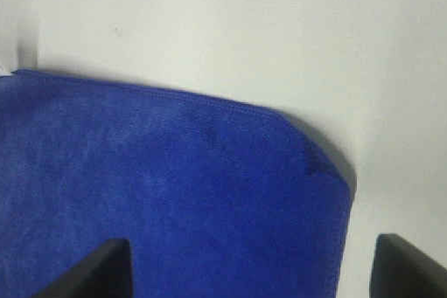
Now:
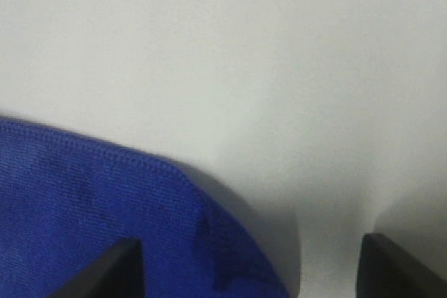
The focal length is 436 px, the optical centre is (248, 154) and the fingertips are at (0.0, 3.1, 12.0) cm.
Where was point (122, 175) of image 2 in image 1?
[237, 119]
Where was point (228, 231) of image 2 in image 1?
[309, 149]
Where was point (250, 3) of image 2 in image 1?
[327, 3]
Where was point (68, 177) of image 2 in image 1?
[200, 123]
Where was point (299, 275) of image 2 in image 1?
[353, 172]
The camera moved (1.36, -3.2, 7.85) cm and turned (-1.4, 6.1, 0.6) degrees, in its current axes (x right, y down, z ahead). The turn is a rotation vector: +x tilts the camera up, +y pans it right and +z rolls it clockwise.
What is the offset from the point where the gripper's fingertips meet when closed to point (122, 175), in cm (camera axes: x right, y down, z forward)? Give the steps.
In image 1: (237, 119)
Lens distortion: small
With the camera's turn undone = (237, 119) rotated by (1.4, -6.1, -0.6) degrees = (190, 108)
Disparity in x = 190 - 122 = 68 px
Pixels from centre = 190 - 248 = -58 px
Depth = (focal length * move right - pixels from centre * move ahead) / disparity = (436 * 1.36 - (-58) * 7.85) / 68 = (592.96 - (-455.3)) / 68 = 1048.26 / 68 = 15.4 cm
Right of the camera = (x - centre x) * depth / focal length = (122 - 248) * 15.4 / 436 = -4.5 cm
Down from the camera = (y - centre y) * depth / focal length = (175 - 154) * 15.4 / 436 = 0.7 cm
Offset = (right, down, depth) - fingertips = (-4.5, 0.7, 15.4) - (0.0, 3.1, 12.0) = (-4.5, -2.4, 3.4) cm
If I closed now, would that point be between the fingertips? no
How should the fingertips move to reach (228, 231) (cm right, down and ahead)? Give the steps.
In image 1: (309, 149)
Lens distortion: small
With the camera's turn undone = (309, 149) rotated by (1.4, -6.1, -0.6) degrees = (262, 138)
Disparity in y = 138 - 231 = -93 px
Pixels from centre = 138 - 154 = -16 px
Depth = (focal length * move down - pixels from centre * move ahead) / disparity = (436 * (-3.2) - (-16) * 7.85) / (-93) = (-1395.2 - (-125.6)) / (-93) = -1269.6 / (-93) = 13.7 cm
Right of the camera = (x - centre x) * depth / focal length = (228 - 248) * 13.7 / 436 = -0.6 cm
Down from the camera = (y - centre y) * depth / focal length = (231 - 154) * 13.7 / 436 = 2.4 cm
Offset = (right, down, depth) - fingertips = (-0.6, 2.4, 13.7) - (0.0, 3.1, 12.0) = (-0.6, -0.7, 1.7) cm
If I closed now, would that point be between the fingertips? no
